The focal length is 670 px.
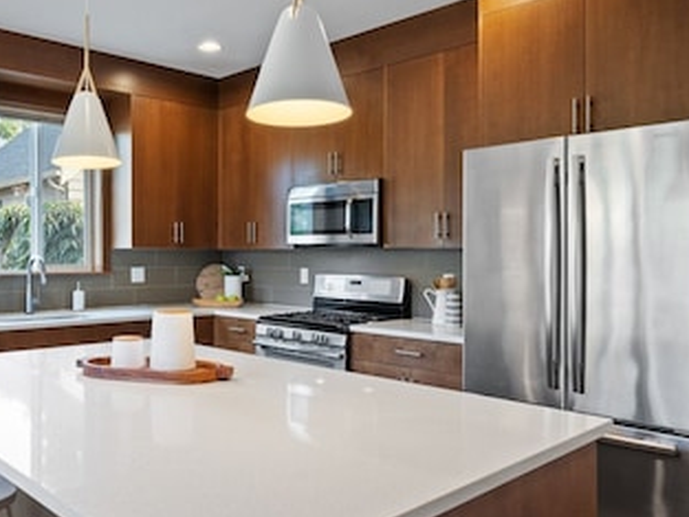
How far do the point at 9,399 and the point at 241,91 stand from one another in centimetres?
348

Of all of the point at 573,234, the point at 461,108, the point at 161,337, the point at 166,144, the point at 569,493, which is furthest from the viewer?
the point at 166,144

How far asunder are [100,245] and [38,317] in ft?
3.14

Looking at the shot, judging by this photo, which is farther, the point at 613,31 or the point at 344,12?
the point at 344,12

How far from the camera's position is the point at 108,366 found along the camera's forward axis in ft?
6.73

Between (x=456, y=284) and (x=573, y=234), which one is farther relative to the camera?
(x=456, y=284)

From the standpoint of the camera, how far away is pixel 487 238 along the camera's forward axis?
295 cm

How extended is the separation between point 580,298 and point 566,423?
109 centimetres

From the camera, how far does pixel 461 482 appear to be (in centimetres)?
124

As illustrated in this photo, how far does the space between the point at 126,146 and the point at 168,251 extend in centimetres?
95

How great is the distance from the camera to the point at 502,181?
9.55 feet

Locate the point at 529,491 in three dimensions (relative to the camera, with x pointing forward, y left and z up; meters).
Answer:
(1.52, -0.37, -0.49)

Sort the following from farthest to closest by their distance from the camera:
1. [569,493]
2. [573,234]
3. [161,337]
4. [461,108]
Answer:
[461,108]
[573,234]
[161,337]
[569,493]

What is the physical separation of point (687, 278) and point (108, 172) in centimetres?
358

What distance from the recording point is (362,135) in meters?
4.12

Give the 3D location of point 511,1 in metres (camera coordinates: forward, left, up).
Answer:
(3.09, -0.70, 1.12)

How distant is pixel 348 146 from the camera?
13.7 feet

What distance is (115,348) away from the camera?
2.07 meters

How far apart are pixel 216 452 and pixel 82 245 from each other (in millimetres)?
3663

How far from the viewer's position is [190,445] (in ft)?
4.46

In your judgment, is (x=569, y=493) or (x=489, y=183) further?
(x=489, y=183)

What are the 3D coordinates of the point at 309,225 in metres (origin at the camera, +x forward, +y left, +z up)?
(4.33, 0.25, 0.21)

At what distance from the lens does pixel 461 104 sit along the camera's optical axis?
147 inches
